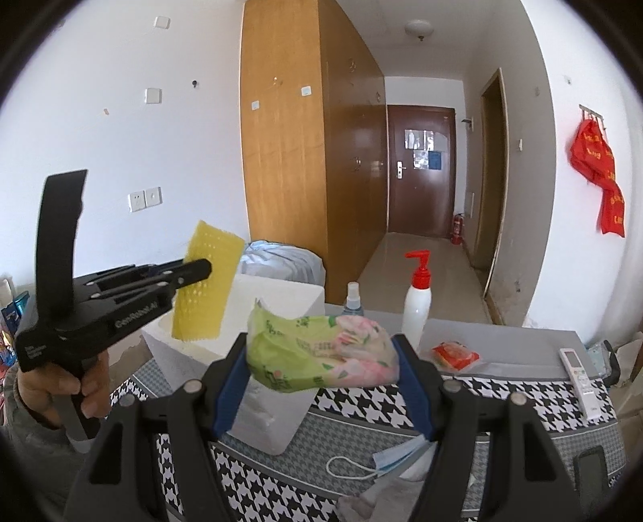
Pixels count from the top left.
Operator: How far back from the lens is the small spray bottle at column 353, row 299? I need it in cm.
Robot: About 39.8 centimeters from the camera.
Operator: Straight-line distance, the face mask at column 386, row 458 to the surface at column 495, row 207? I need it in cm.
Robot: Somewhere around 272.7 centimeters.
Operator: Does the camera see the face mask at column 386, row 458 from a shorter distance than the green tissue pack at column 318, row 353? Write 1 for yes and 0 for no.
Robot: 0
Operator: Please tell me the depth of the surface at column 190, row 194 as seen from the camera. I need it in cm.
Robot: Looks like 115.0 centimeters.
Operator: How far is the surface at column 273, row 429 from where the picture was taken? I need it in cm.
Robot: It's roughly 21.7 centimeters from the lens.
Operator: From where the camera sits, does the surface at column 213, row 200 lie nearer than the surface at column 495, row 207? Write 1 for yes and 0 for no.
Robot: 1
